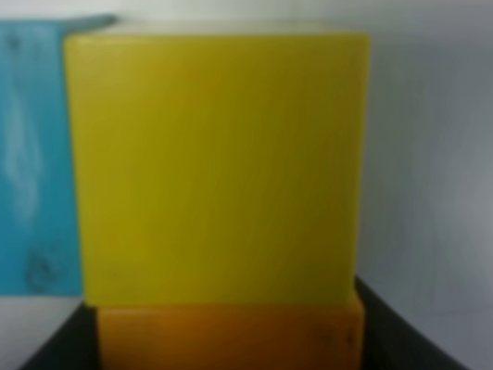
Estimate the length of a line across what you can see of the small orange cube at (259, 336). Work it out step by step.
Real span ≈ 4.0 cm
Edges: (98, 336), (362, 336)
Apparent span = 362 − 98 = 264 px
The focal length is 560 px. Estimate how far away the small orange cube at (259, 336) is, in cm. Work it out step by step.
Depth = focal length × real span ÷ apparent span = 560 × 4.0 ÷ 264 = 8.5 cm
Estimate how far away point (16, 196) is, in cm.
8.2
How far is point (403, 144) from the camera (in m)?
0.12
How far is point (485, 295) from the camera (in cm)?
10.1
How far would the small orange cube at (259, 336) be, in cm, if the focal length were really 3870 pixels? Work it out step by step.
Depth = focal length × real span ÷ apparent span = 3870 × 4.0 ÷ 264 = 58.6 cm
